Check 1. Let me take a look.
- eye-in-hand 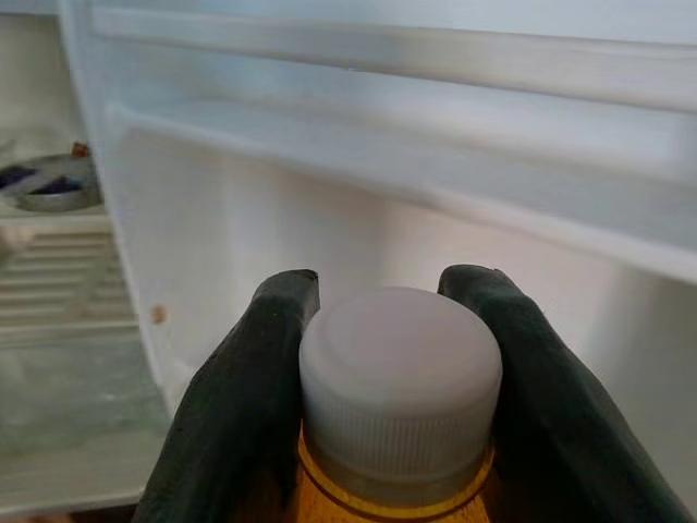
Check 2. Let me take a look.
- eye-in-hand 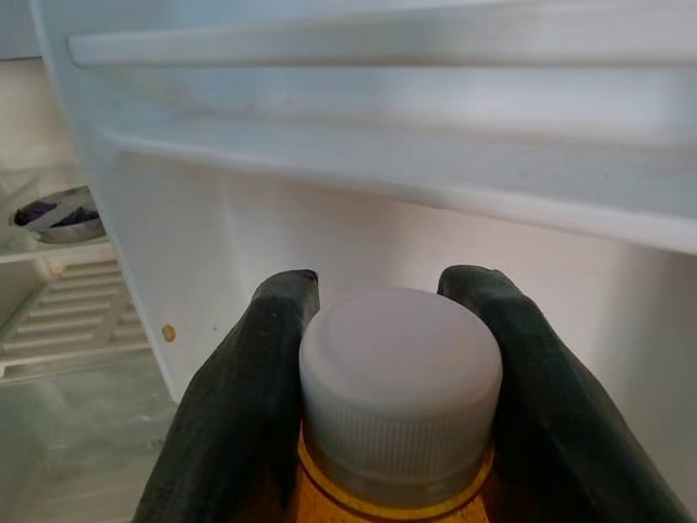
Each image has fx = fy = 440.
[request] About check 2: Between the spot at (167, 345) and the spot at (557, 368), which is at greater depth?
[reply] The spot at (167, 345)
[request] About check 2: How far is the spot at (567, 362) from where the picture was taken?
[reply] Approx. 61 mm
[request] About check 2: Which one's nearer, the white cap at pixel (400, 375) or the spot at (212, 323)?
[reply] The white cap at pixel (400, 375)
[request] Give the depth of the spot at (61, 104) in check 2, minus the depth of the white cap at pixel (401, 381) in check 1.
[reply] 185 mm
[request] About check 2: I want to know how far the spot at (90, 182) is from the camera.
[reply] Approx. 263 mm
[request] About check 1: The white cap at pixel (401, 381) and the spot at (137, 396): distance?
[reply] Approx. 720 mm
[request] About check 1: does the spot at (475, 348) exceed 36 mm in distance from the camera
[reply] Yes
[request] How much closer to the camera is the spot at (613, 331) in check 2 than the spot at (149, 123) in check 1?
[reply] 69 mm
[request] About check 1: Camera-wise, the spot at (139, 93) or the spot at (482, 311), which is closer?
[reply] The spot at (482, 311)
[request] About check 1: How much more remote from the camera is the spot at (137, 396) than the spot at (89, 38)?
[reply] Approx. 433 mm
